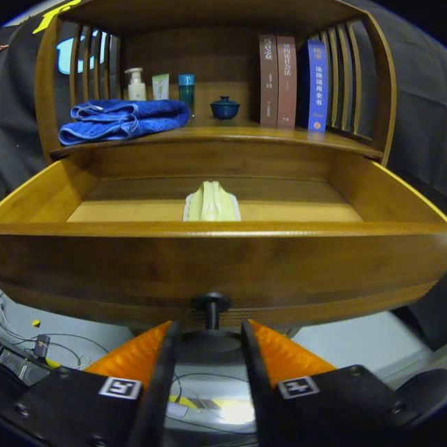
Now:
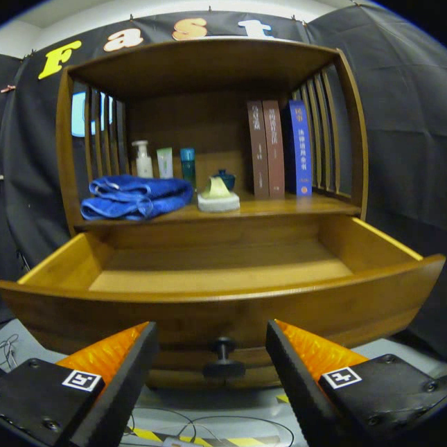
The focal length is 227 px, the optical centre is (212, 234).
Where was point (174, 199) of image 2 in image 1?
[167, 120]
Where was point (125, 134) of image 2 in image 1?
[118, 67]
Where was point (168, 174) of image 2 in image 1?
[163, 98]
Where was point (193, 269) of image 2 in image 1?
[183, 200]
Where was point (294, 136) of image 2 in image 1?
[310, 72]
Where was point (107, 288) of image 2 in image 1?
[84, 222]
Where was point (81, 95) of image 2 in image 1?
[77, 36]
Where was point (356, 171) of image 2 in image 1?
[379, 113]
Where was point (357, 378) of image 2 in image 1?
on the gripper
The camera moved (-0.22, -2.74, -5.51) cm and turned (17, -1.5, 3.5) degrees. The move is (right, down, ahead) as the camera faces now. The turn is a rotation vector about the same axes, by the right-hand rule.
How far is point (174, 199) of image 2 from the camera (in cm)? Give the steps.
In image 1: (167, 120)
Lens distortion: too large to triangulate
Estimated depth ≈ 42.6 cm
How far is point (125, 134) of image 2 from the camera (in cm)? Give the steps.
In image 1: (118, 67)
Lens distortion: too large to triangulate
Estimated depth ≈ 60.2 cm
